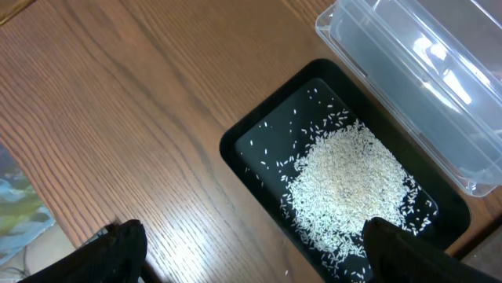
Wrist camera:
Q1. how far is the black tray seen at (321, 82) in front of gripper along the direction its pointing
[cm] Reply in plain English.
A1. 28.8 centimeters or so.

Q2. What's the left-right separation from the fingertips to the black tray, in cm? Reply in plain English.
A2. Close to 9.7 centimeters to the right.

